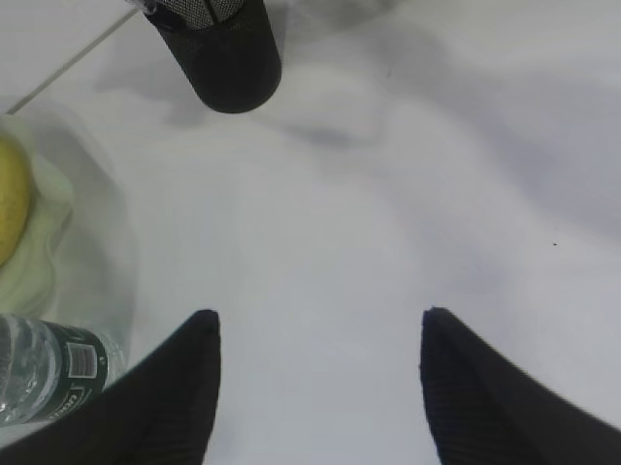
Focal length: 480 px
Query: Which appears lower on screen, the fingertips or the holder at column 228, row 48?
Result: the fingertips
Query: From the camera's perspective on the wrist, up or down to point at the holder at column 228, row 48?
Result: up
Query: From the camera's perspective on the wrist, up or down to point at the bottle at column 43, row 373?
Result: down
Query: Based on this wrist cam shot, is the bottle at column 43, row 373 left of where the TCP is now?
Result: yes
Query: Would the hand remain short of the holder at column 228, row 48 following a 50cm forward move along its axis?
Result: no
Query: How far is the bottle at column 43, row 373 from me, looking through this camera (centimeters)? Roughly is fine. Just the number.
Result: 26
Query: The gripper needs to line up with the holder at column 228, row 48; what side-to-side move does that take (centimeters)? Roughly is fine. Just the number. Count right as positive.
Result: -6
